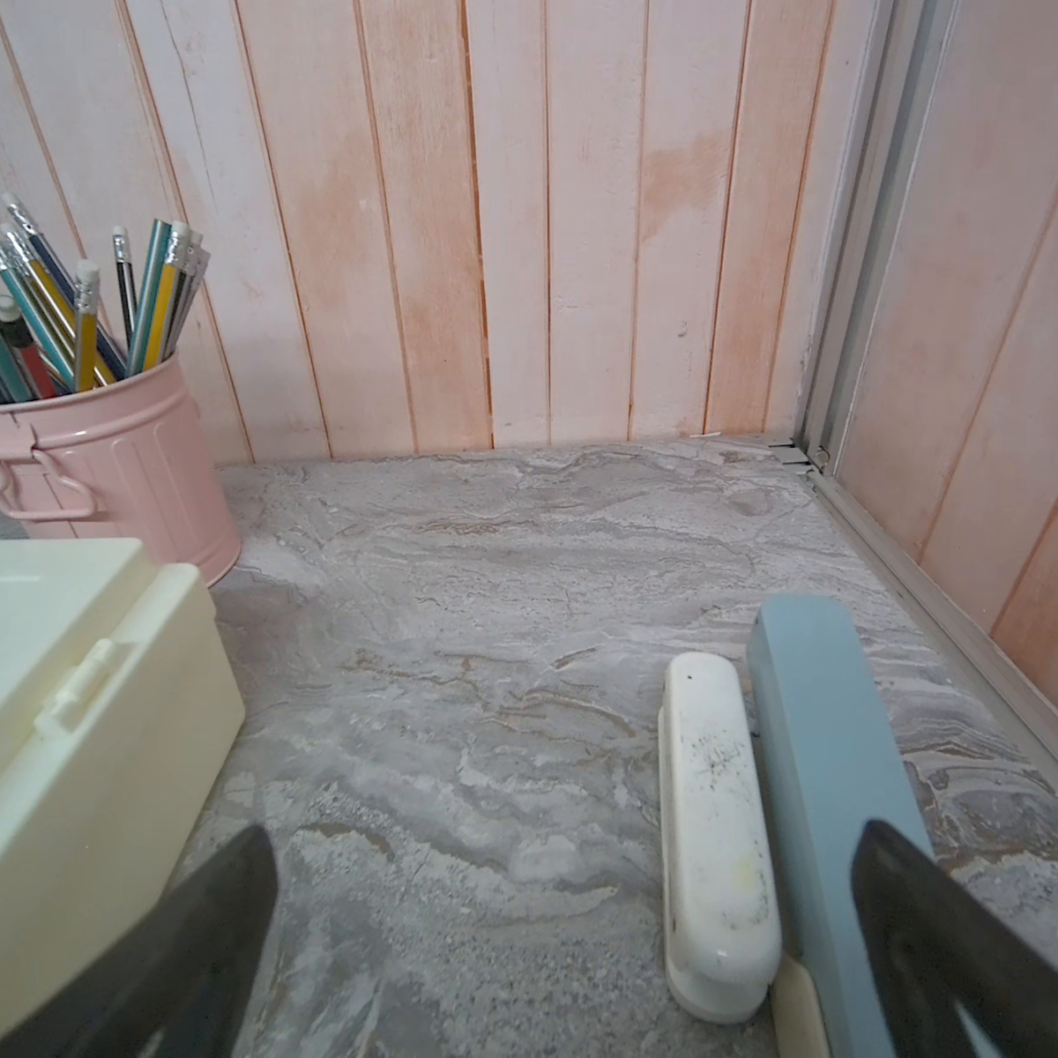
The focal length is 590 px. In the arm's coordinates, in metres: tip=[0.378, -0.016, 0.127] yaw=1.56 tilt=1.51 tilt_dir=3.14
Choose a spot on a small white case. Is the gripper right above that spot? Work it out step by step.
Small white case: pixel (718, 825)
Spot straight below the gripper: below the image
Offset right in the image ≈ 0.044 m
Offset up in the image ≈ 0.061 m
Image right, in the arm's axes = (cos(yaw), sin(yaw)) = (cos(1.56), sin(1.56)) = (0.011, 1.000)
Image up, in the arm's axes = (-sin(yaw), cos(yaw)) = (-1.000, 0.011)
Move = offset right · image right + offset up · image up = 0.044 · (0.011, 1.000) + 0.061 · (-1.000, 0.011) = (-0.061, 0.045) m
New position = tip + move = (0.378, -0.016) + (-0.061, 0.045) = (0.317, 0.029) m
Length of the move = √((-0.061)² + 0.045²) = 0.076 m
Lined up (within 0.02 m)? 0.076 ≥ 0.02, so no
